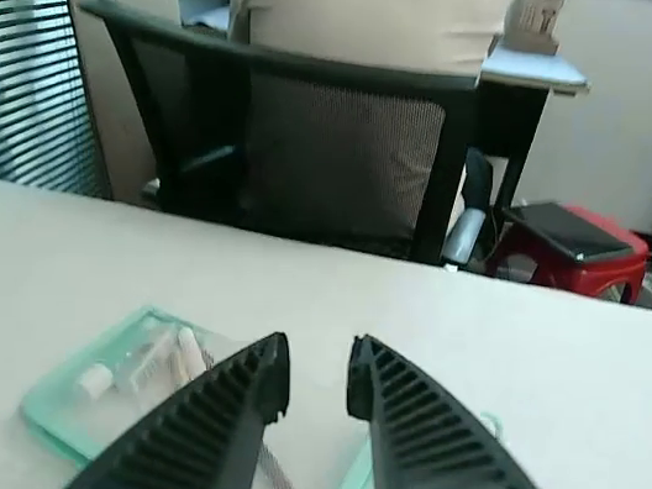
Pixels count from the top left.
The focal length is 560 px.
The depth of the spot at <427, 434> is 95 millimetres.
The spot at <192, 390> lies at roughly 107 millimetres from the camera.
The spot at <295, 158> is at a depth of 749 millimetres.
